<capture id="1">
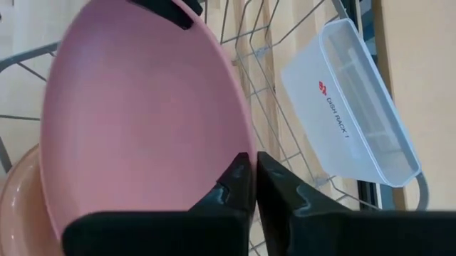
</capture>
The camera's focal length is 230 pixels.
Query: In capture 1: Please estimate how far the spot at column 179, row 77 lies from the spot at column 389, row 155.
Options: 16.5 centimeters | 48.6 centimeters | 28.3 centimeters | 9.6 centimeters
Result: 28.3 centimeters
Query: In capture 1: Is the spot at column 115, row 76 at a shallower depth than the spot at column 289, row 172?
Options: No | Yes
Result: No
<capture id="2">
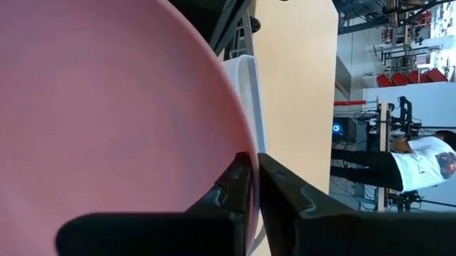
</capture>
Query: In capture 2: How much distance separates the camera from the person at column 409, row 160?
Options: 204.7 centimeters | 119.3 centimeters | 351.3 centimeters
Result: 204.7 centimeters
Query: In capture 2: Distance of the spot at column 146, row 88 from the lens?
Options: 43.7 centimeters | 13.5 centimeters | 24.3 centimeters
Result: 13.5 centimeters
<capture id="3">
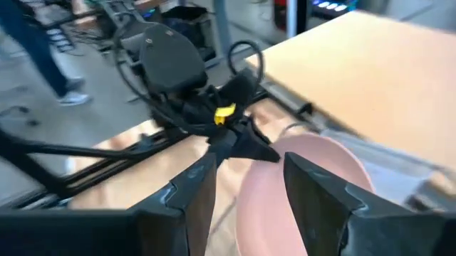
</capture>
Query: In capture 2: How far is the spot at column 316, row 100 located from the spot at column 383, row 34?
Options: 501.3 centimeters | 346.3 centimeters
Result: 501.3 centimeters
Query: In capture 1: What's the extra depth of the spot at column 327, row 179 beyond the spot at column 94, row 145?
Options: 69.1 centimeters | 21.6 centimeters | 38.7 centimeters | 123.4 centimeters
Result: 21.6 centimeters
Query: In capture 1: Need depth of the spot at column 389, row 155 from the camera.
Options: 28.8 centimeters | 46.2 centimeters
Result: 28.8 centimeters
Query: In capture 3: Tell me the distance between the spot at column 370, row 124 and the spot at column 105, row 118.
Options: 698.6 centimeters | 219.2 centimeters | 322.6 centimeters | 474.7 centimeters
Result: 219.2 centimeters
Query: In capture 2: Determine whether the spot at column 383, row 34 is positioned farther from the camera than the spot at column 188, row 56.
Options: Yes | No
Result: Yes
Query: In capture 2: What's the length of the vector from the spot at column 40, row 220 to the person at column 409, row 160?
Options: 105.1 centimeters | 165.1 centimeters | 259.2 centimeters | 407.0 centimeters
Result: 259.2 centimeters
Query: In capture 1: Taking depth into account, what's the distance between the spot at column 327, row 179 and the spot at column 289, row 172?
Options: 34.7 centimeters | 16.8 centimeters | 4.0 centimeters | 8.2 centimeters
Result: 34.7 centimeters
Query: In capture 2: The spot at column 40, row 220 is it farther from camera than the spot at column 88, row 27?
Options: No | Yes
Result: Yes
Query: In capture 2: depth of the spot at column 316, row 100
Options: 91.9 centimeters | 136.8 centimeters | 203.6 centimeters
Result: 91.9 centimeters
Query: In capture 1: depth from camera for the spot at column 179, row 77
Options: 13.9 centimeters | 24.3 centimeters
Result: 13.9 centimeters
